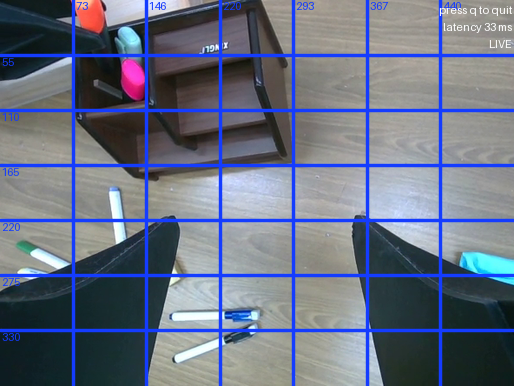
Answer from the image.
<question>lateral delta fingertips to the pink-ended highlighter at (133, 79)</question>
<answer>Left 4.6 in.</answer>
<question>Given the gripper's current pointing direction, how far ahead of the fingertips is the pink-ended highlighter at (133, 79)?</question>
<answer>~6.9 in.</answer>
